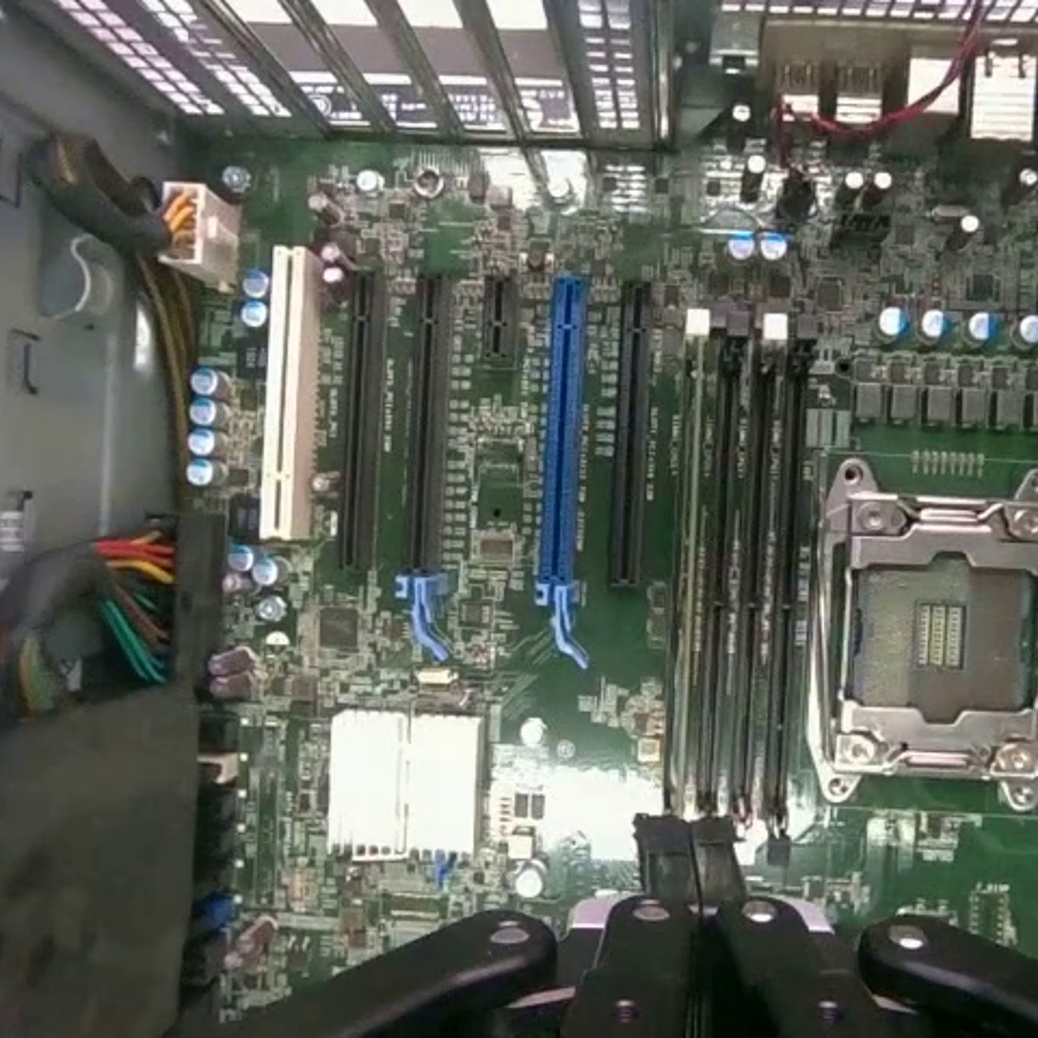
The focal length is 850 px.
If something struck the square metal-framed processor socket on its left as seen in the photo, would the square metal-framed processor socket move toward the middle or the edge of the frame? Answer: The edge
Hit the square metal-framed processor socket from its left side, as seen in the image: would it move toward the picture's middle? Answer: No
